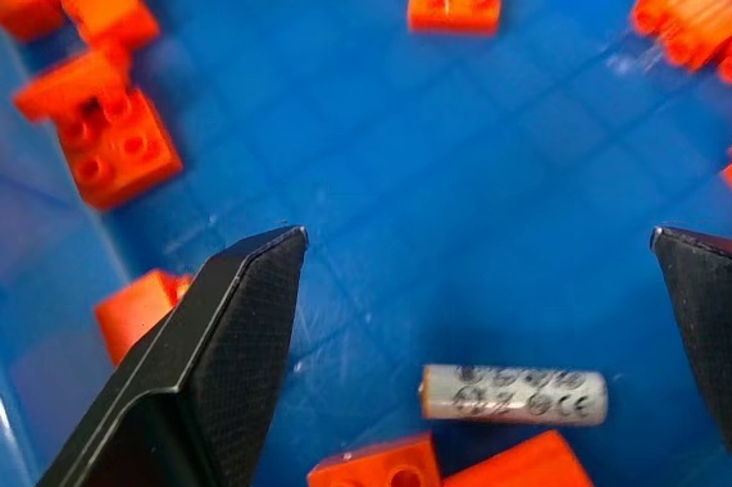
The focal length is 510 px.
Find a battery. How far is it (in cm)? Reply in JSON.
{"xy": [512, 394], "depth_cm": 12.9}
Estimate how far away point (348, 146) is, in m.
0.169
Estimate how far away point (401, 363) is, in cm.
14.3
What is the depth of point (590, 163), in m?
0.162
